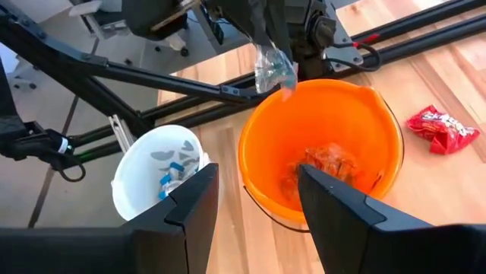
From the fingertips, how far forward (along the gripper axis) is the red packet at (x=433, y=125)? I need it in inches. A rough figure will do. 8 inches.
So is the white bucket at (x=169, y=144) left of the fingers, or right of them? Left, judging by the image.
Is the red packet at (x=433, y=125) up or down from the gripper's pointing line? For pointing at the red packet at (x=433, y=125), the required vertical shift in the gripper's own frame is down.
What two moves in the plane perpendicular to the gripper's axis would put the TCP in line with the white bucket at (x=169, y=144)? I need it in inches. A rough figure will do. Move 5 inches to the left and 4 inches down.
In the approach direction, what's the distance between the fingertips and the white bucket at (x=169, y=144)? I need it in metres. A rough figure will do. Something like 0.28 metres.
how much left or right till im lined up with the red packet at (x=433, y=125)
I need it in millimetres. It comes to 246 millimetres to the right.
